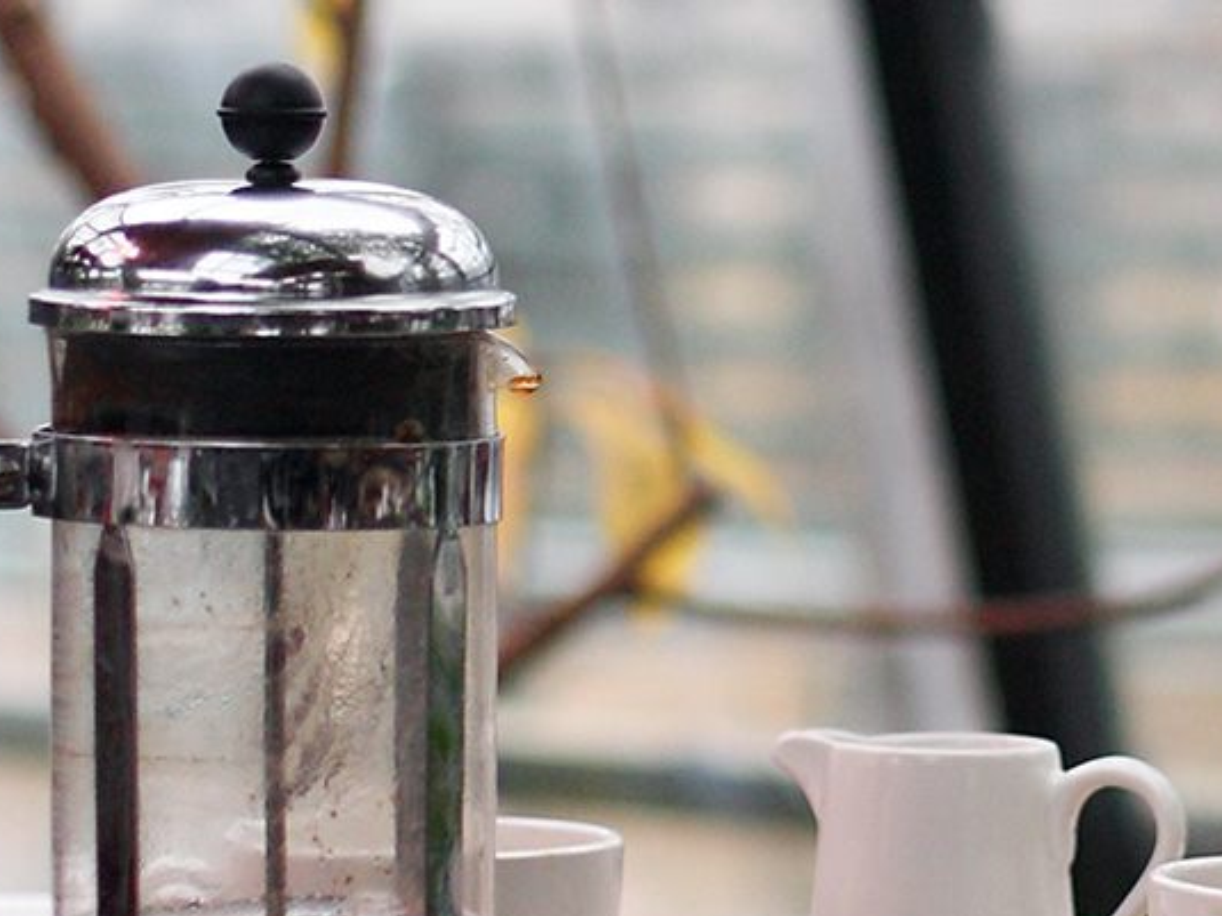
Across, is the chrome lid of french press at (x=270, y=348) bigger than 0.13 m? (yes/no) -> no
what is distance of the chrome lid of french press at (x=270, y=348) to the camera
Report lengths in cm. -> about 97.0 cm
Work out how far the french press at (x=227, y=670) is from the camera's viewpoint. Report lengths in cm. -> about 99.6 cm
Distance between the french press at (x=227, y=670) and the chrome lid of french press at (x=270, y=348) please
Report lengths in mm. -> about 75 mm
